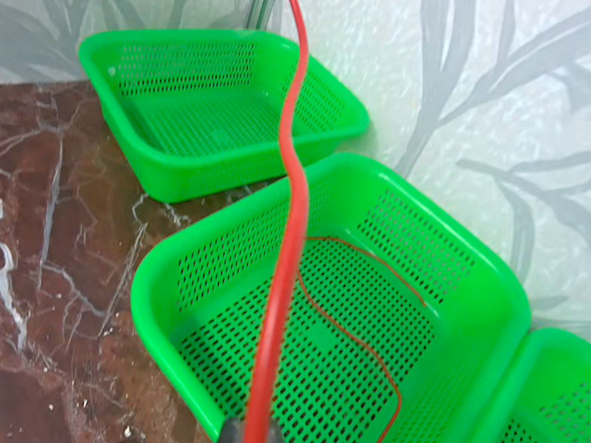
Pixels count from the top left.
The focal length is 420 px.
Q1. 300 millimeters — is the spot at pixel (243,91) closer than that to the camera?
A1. No.

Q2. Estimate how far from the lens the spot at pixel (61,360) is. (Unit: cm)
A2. The camera is 35.0 centimeters from the spot at pixel (61,360).

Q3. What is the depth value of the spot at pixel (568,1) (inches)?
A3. 17.8 inches.

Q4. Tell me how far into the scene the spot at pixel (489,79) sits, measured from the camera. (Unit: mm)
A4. Around 524 millimeters.

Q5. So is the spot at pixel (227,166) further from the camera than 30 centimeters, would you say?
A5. Yes.

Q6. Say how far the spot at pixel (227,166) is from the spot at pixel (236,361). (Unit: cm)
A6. Close to 20.1 centimeters.

